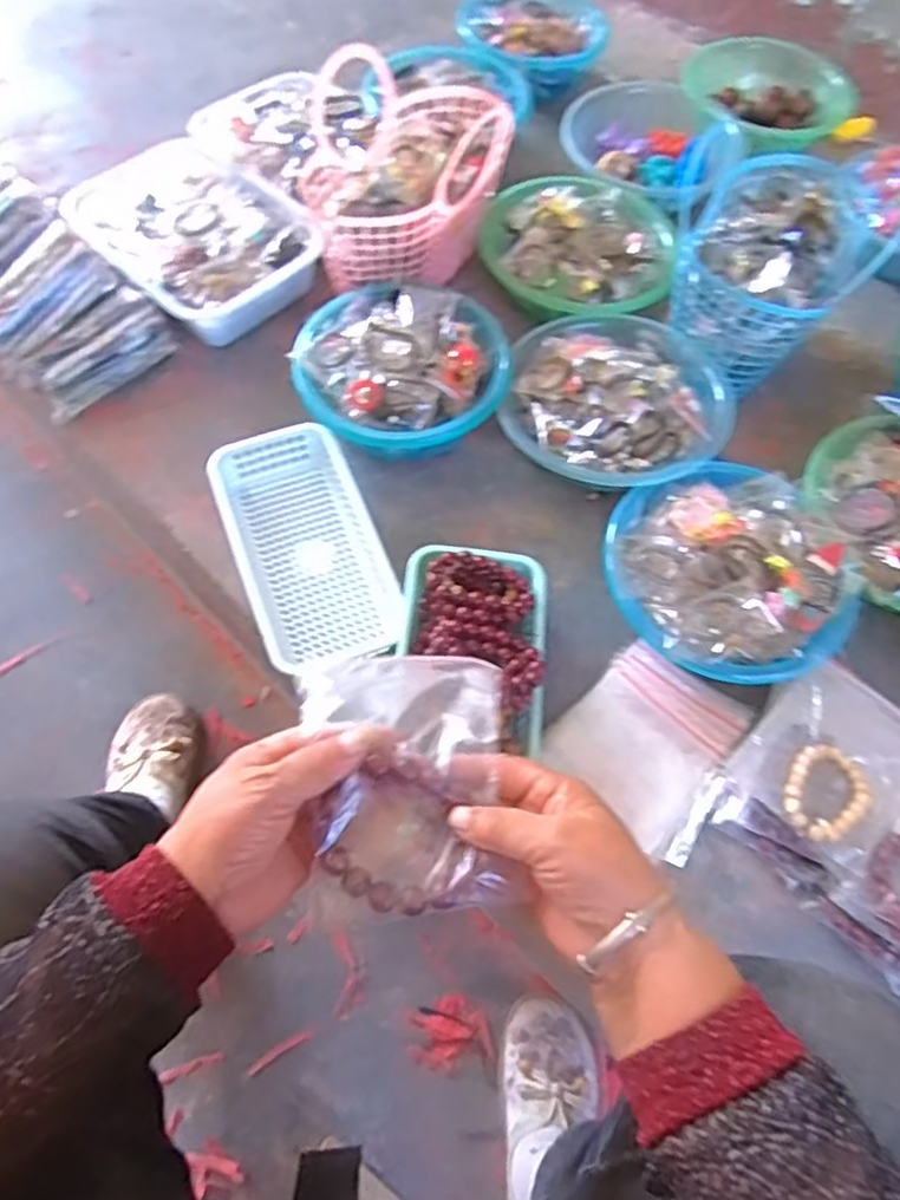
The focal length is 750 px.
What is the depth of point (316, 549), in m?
0.725
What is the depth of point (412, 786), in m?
0.384
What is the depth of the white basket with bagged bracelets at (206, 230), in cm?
91.1
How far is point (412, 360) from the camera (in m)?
0.769
